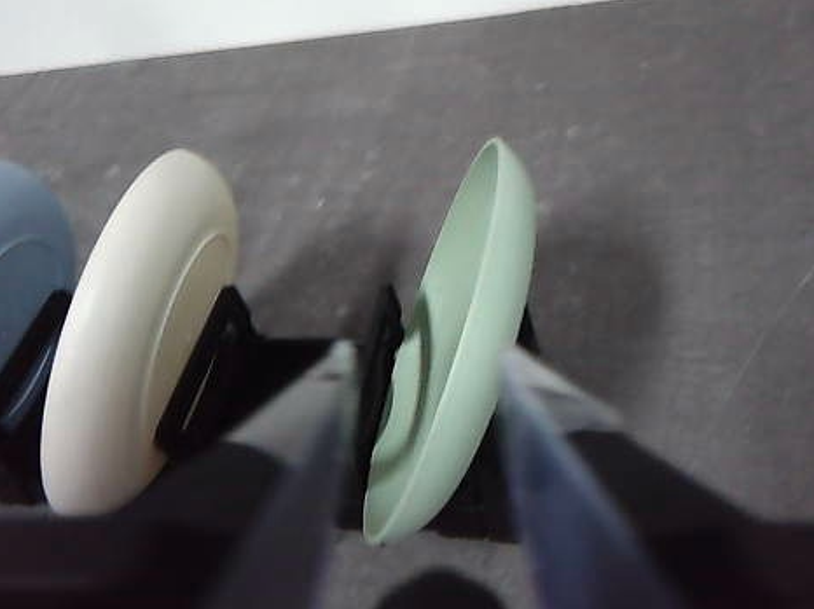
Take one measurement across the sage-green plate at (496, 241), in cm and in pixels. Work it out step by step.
Physical span ≈ 16.5 cm
Opposite edges: (399, 538), (513, 152)
Span in pixels = sqrt((513 - 399)^2 + (538 - 152)^2) = 402 px
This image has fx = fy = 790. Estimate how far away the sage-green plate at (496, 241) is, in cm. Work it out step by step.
Distance from the camera = focal length * physical span / span in pixels = 790 * 16.5 / 402 = 32.4 cm
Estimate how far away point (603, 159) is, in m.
0.586
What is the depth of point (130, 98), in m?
0.828
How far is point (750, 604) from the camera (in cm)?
5.8
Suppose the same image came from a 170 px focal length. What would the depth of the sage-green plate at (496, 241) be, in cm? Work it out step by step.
Distance from the camera = focal length * physical span / span in pixels = 170 * 16.5 / 402 = 7.0 cm
